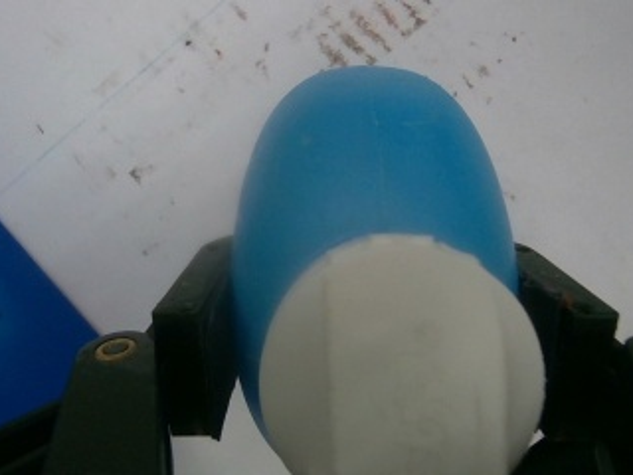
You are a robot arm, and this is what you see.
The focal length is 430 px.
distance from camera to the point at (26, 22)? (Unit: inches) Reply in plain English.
From the lens, the point at (26, 22) is about 9.1 inches away.
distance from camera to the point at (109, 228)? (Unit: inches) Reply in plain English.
From the lens, the point at (109, 228) is about 9.4 inches away.
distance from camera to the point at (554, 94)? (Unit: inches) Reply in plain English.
From the lens, the point at (554, 94) is about 8.9 inches away.
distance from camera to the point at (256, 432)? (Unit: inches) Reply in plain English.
From the lens, the point at (256, 432) is about 9.7 inches away.
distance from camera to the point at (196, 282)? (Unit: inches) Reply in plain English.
From the lens, the point at (196, 282) is about 3.2 inches away.
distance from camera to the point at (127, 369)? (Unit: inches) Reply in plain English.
From the lens, the point at (127, 369) is about 2.5 inches away.
